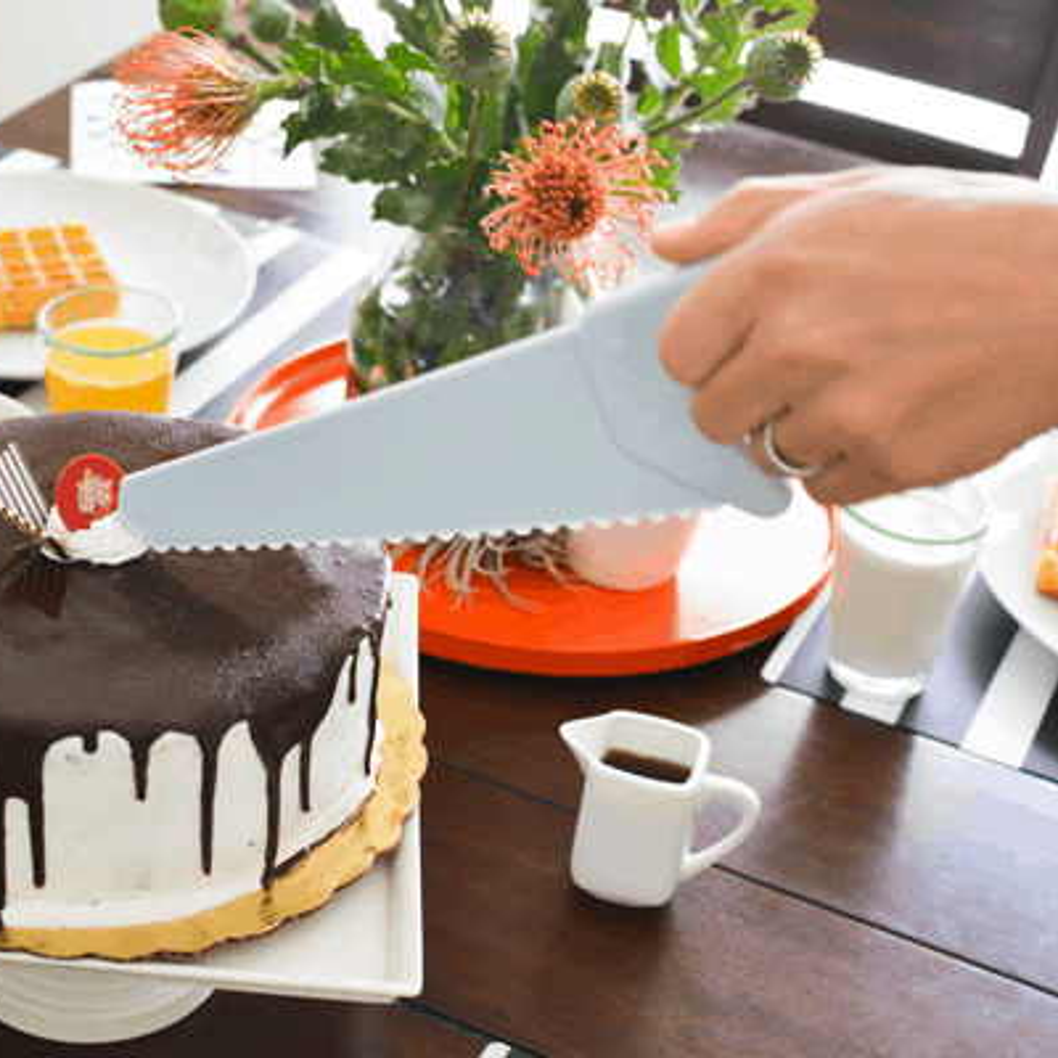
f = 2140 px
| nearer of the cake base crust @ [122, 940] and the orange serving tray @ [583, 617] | The cake base crust |
